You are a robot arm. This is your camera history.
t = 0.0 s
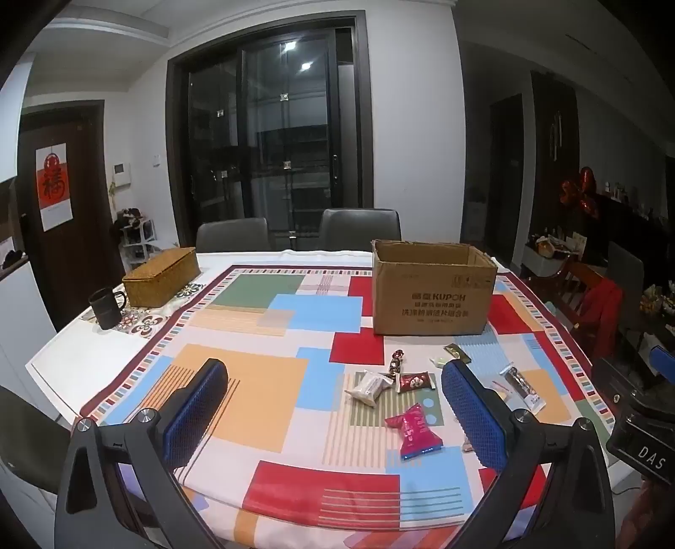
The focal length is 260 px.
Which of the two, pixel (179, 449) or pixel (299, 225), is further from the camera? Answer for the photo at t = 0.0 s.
Pixel (299, 225).

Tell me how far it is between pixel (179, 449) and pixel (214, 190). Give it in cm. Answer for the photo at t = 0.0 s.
212.4 cm.

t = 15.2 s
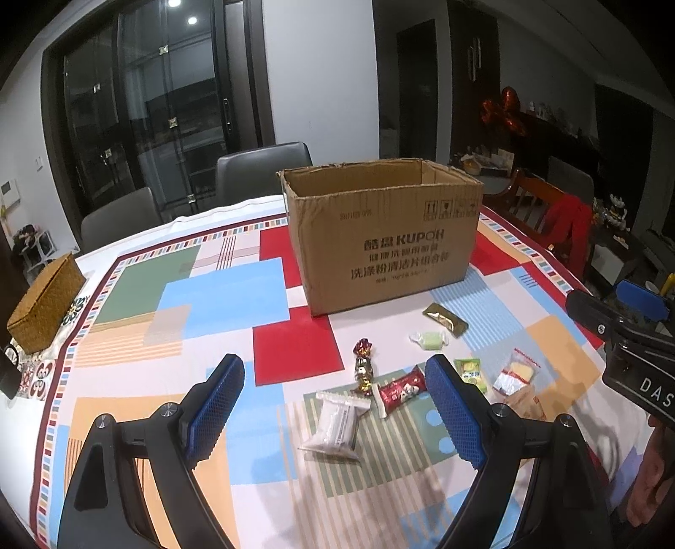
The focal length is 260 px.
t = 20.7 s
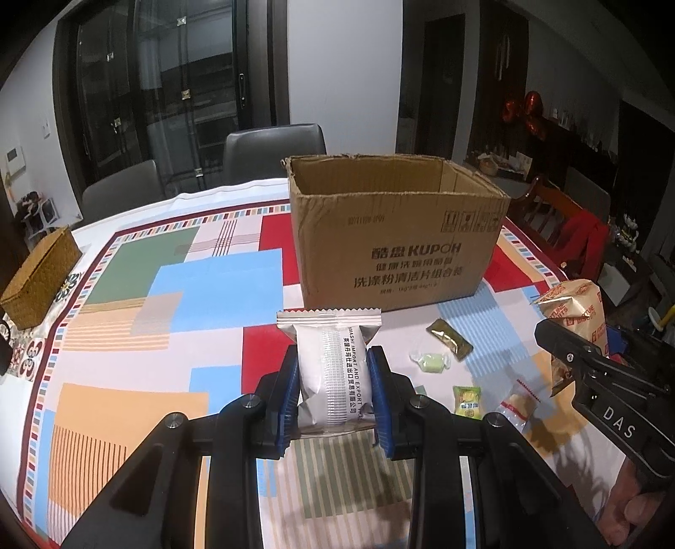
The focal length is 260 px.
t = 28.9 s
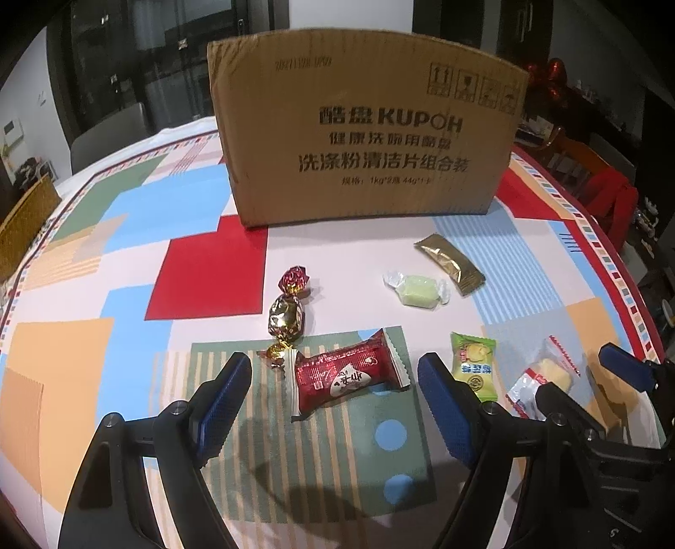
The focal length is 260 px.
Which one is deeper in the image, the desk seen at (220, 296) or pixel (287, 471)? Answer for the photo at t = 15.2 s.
The desk seen at (220, 296).

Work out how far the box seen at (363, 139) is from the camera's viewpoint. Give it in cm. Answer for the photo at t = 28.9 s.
15.3 cm.

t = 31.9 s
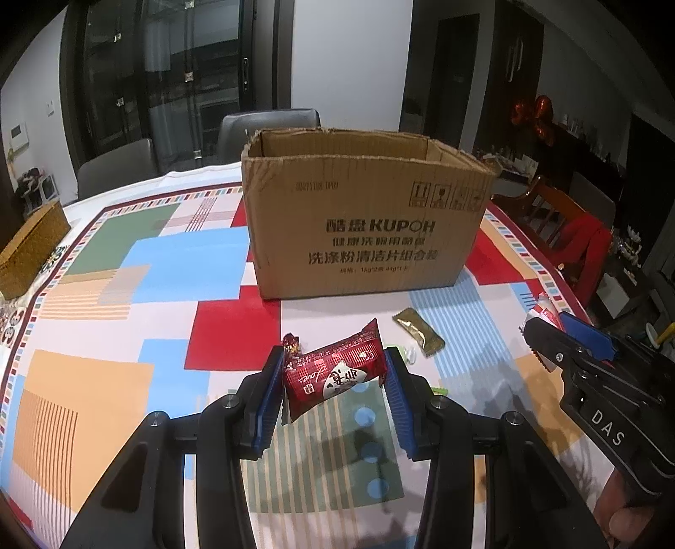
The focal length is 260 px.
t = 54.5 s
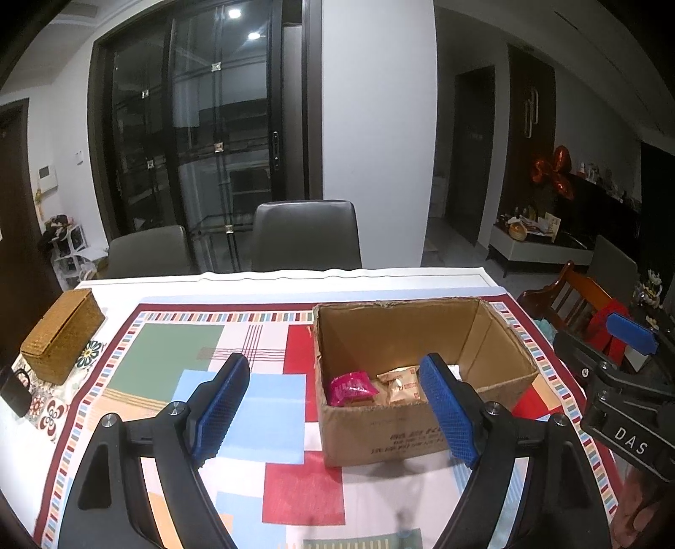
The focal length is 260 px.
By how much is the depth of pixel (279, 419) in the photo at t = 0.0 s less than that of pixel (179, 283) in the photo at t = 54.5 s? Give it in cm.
30.4 cm.

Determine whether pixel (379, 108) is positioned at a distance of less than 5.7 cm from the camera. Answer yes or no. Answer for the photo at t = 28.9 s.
No.

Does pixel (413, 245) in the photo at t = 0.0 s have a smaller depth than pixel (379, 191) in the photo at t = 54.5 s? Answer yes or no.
Yes.

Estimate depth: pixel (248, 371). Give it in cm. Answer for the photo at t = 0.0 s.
41.5 cm.

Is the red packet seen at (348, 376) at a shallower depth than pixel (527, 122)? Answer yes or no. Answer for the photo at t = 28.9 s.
Yes.

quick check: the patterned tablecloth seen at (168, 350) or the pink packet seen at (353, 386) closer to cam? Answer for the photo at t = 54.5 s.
The pink packet.

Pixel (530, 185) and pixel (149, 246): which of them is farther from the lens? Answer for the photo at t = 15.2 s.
Pixel (530, 185).

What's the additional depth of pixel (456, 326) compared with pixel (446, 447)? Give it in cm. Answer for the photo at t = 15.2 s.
9.9 cm.

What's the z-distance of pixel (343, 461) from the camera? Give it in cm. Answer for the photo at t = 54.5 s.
25.1 cm.

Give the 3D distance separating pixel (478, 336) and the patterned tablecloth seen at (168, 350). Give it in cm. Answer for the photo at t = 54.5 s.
54.4 cm.

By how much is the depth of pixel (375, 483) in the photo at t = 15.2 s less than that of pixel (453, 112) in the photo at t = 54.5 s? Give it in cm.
243.2 cm.

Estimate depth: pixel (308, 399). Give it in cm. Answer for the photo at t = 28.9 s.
11.7 cm.

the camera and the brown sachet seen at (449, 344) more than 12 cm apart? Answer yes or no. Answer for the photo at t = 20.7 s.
Yes.

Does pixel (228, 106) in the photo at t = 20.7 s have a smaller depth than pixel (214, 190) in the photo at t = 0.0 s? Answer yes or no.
Yes.

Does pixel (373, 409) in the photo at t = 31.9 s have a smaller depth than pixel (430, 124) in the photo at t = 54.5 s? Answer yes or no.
Yes.

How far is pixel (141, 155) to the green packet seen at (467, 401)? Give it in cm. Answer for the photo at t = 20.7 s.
184.3 cm.

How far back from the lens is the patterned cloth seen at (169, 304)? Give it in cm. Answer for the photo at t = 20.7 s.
31.4 cm.

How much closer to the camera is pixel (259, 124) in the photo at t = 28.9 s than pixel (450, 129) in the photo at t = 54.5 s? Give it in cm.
265.0 cm.

